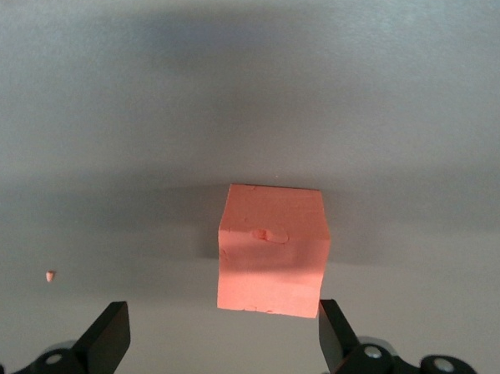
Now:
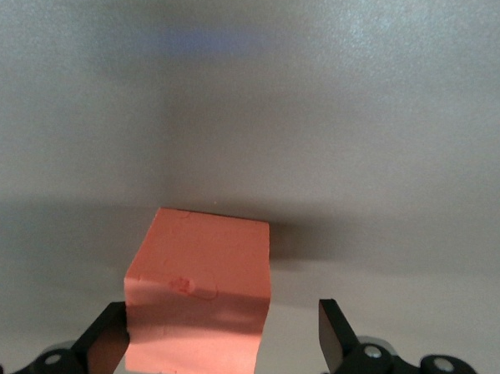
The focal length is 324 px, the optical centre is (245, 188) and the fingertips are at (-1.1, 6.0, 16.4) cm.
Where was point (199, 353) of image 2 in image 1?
[274, 290]
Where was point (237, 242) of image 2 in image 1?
[298, 204]
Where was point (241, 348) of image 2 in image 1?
[307, 284]
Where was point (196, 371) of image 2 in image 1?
[272, 306]
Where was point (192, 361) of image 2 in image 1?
[269, 297]
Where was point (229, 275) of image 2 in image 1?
[297, 225]
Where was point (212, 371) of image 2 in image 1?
[285, 305]
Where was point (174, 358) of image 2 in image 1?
[254, 295]
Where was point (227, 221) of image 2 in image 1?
[286, 190]
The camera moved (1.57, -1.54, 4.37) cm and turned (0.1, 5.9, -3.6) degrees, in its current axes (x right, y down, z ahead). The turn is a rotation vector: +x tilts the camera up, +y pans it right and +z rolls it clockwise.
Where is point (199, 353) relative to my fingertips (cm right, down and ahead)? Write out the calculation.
In image 1: (274, 290)
Lens distortion: small
Without the rotation = (274, 290) rotated by (-0.1, -5.9, 3.6) degrees = (234, 291)
Shift in y = 291 - 353 = -62 px
Pixels from centre = 291 - 188 = 103 px
Depth = (focal length × move down - pixels from centre × move ahead) / shift = (324 × (-1.54) - 103 × 4.37) / (-62) = (-498.96 - 450.11) / (-62) = -949.07 / (-62) = 15.3 cm
Right of the camera = (x - centre x) × depth / focal length = (199 - 245) × 15.3 / 324 = -2.2 cm
Down from the camera = (y - centre y) × depth / focal length = (353 - 188) × 15.3 / 324 = 7.8 cm
From the fingertips = (right, down, depth) - fingertips = (-2.2, 7.8, 15.3) - (-1.1, 6.0, 16.4) = (-1.1, 1.8, -1.1) cm
Between the fingers? maybe
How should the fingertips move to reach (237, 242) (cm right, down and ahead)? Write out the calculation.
In image 1: (298, 204)
Lens distortion: small
Without the rotation = (298, 204) rotated by (-0.1, -5.9, 3.6) degrees = (263, 207)
Shift in y = 207 - 242 = -35 px
Pixels from centre = 207 - 188 = 19 px
Depth = (focal length × move down - pixels from centre × move ahead) / shift = (324 × (-1.54) - 19 × 4.37) / (-35) = (-498.96 - 83.03) / (-35) = -581.99 / (-35) = 16.6 cm
Right of the camera = (x - centre x) × depth / focal length = (237 - 245) × 16.6 / 324 = -0.4 cm
Down from the camera = (y - centre y) × depth / focal length = (242 - 188) × 16.6 / 324 = 2.8 cm
From the fingertips = (right, down, depth) - fingertips = (-0.4, 2.8, 16.6) - (-1.1, 6.0, 16.4) = (0.7, -3.2, 0.2) cm
Between the fingers? no
